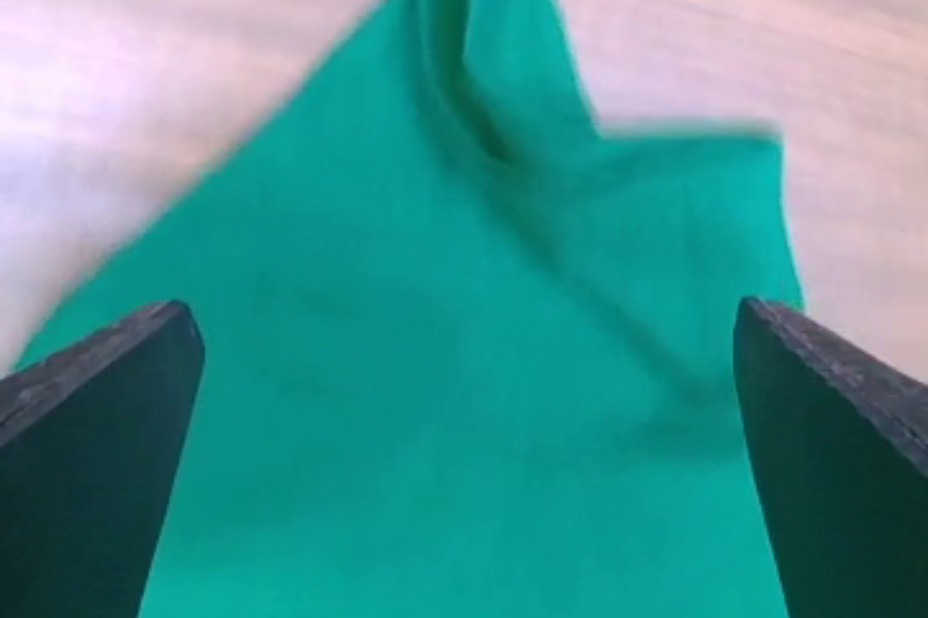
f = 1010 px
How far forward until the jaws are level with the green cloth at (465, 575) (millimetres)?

7 millimetres.

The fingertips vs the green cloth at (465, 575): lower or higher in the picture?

Higher.

